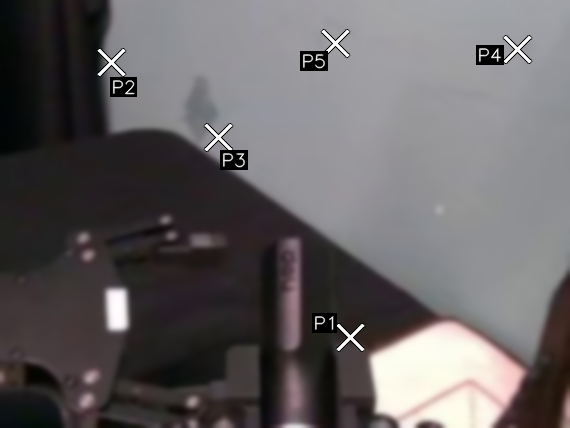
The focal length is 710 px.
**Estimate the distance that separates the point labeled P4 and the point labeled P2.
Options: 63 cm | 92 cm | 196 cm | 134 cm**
63 cm

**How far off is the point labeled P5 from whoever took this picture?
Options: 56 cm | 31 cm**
56 cm

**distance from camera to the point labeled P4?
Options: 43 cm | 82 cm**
43 cm

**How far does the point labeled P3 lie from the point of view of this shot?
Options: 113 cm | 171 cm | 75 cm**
75 cm

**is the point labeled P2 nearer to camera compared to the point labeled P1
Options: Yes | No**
No

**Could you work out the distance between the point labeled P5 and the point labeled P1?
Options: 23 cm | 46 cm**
23 cm

